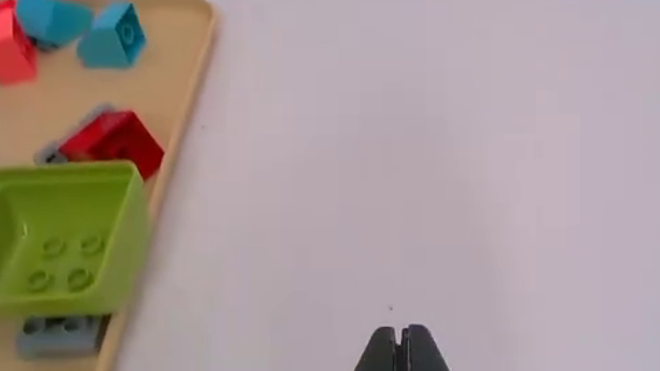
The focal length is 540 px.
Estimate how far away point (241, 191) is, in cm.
28.2
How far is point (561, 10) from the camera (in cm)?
39.7
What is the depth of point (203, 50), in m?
0.34
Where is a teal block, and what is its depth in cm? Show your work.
Position in the image: (113, 44)
Edge pixels: (97, 67), (134, 10)
Span in pixels = √((134 - 97)² + (67 - 10)²) = 68 px
True span ≈ 4.3 cm
Depth = focal length × true span / span in pixels = 540 × 4.3 / 68 = 34.1 cm
